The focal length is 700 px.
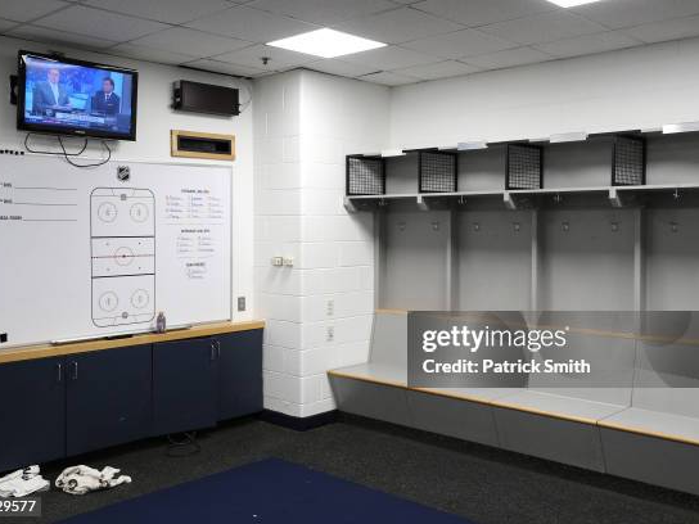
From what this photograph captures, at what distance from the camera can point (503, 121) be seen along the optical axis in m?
5.22

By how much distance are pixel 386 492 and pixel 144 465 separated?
5.38ft

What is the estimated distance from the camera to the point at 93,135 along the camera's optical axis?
445cm

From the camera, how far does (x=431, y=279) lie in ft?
18.5

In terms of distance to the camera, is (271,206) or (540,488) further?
(271,206)

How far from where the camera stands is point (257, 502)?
3646 millimetres

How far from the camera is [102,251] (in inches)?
185

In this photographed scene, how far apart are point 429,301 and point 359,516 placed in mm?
2426

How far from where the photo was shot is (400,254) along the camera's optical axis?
19.2ft

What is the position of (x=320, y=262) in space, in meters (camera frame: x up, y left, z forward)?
(0.00, 0.22, 5.41)

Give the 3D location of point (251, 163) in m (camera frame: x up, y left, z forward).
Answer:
(0.79, 0.79, 5.61)

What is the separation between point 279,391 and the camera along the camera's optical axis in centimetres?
549

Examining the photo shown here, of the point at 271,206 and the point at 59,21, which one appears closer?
the point at 59,21

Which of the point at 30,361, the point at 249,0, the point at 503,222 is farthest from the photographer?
the point at 503,222

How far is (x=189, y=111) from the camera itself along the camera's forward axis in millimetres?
5139

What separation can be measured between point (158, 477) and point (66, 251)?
1.57 m

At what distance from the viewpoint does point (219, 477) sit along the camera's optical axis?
13.7 feet

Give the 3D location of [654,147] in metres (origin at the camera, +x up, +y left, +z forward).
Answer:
(0.73, -1.93, 4.45)

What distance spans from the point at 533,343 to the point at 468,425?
2.47 feet

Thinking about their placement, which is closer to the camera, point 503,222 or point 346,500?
point 346,500

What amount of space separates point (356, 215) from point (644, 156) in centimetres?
222

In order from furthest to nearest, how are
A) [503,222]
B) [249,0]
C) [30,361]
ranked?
[503,222] → [30,361] → [249,0]

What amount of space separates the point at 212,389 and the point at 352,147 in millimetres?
2198
